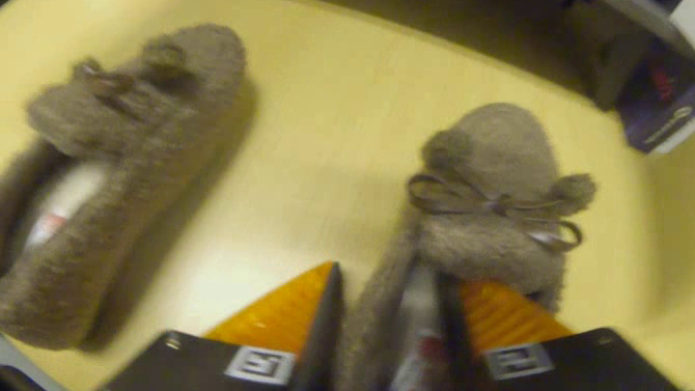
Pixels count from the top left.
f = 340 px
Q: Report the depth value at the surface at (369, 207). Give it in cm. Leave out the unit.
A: 15.9
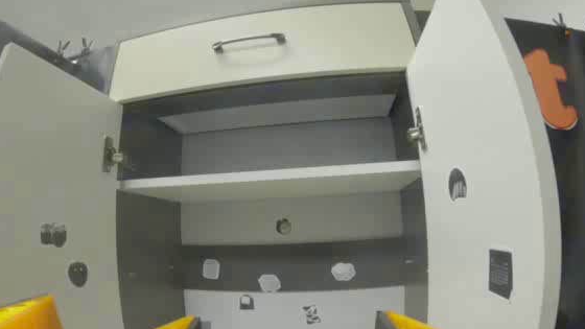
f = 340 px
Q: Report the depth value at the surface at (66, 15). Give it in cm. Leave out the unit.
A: 136.0
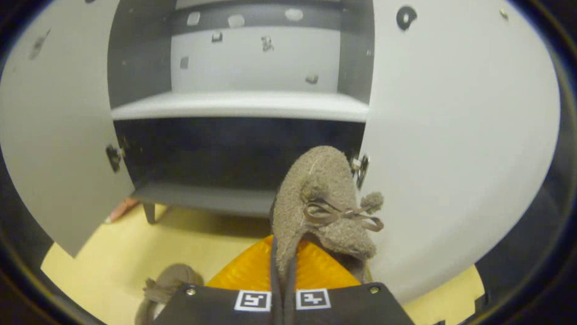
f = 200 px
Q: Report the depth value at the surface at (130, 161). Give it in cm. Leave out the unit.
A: 30.0
